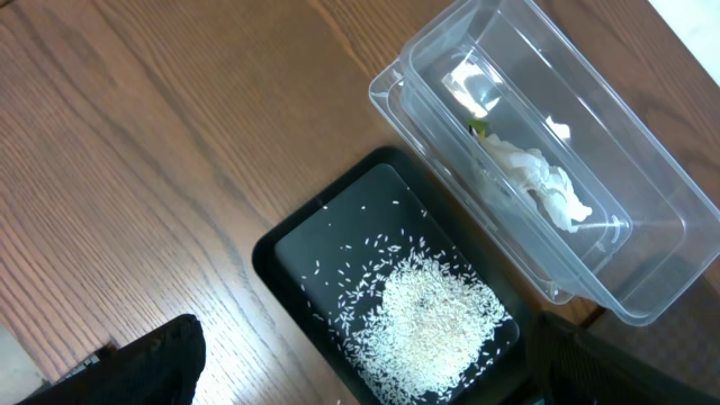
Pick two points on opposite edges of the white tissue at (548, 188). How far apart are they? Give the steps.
True size ~ 13.5 cm
Opposite edges: (489, 136), (584, 220)
Apparent size = sqrt((584 - 489)**2 + (220 - 136)**2) = 127 px
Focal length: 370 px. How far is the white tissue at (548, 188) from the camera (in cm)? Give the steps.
Depth = focal length * true size / apparent size = 370 * 13.5 / 127 = 39.3 cm
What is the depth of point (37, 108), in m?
0.379
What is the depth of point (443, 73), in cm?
41.7
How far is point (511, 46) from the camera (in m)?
0.379
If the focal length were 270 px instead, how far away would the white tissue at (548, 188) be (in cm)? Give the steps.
Depth = focal length * true size / apparent size = 270 * 13.5 / 127 = 28.7 cm
